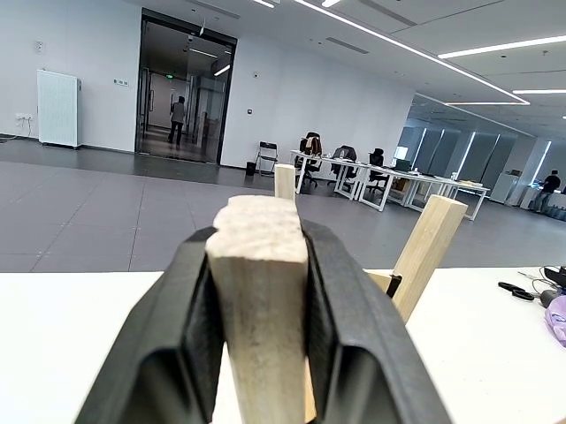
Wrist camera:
<question>is the surface at (225, 236) closer than 50 mm to the camera
A: No
B: Yes</question>
<answer>A: No</answer>
<question>Which one is closer to the lens, the surface at (523, 359) or the surface at (325, 230), in this image?
A: the surface at (325, 230)
B: the surface at (523, 359)</question>
<answer>A: the surface at (325, 230)</answer>
<question>How much distance separates the camera from the surface at (493, 278)?
A: 194 mm
B: 684 mm
C: 1285 mm
D: 364 mm</question>
<answer>B: 684 mm</answer>
